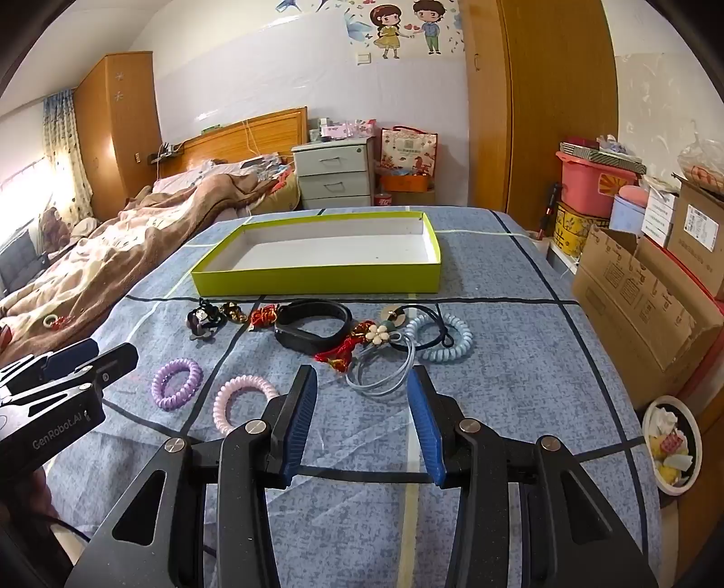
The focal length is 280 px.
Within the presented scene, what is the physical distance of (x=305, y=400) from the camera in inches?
3.76

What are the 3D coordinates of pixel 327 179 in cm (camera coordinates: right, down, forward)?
(-17.2, -65.5, 135.8)

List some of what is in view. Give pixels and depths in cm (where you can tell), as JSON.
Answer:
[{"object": "pale blue looped cord", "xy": [388, 381]}, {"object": "empty lime-green shallow cardboard box", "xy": [317, 276], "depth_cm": 26.5}]

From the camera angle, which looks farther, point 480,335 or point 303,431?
point 480,335

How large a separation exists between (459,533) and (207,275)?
1.025ft

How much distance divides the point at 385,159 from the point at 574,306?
1576 millimetres

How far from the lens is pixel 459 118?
1.410 meters

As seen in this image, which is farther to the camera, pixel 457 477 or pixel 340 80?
pixel 340 80

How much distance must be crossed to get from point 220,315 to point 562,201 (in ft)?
3.877

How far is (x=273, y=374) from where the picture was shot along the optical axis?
20.0 cm

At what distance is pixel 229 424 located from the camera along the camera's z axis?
16.0 centimetres

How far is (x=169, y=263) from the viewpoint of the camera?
0.393 metres

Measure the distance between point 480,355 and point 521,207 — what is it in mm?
1041

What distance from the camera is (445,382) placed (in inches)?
7.15

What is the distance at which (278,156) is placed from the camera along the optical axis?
156.5 cm

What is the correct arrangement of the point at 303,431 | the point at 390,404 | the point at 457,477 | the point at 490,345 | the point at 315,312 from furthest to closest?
the point at 315,312 → the point at 490,345 → the point at 390,404 → the point at 303,431 → the point at 457,477

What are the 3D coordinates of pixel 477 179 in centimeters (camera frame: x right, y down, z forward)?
(66.4, -70.2, 136.5)

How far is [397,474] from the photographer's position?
0.132 m
